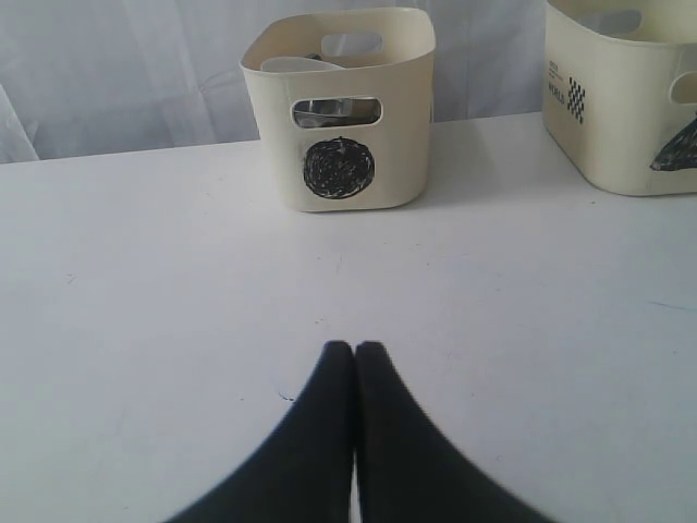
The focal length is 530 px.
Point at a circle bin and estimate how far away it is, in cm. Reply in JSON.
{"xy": [346, 162], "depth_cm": 48.9}
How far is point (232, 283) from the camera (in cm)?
44.7
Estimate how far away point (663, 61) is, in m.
0.42
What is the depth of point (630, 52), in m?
0.43
